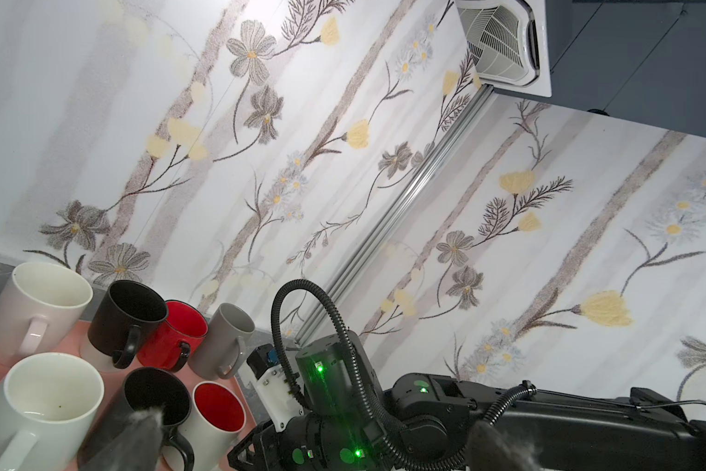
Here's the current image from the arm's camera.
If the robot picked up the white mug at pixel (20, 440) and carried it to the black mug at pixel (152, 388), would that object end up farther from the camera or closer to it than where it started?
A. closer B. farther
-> B. farther
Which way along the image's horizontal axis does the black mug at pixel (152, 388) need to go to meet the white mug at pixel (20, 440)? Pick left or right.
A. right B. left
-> B. left
